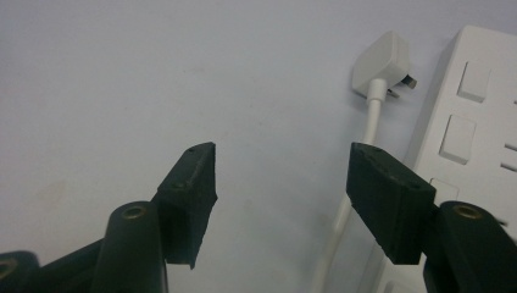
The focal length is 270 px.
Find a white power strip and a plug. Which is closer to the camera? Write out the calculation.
White power strip: pixel (462, 154), depth ≈ 14.5 cm
Plug: pixel (381, 66), depth ≈ 16.8 cm
Depths: 14.5 < 16.8
Answer: white power strip
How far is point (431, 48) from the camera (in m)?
0.208
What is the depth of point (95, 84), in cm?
22.7
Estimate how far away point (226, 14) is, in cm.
24.9
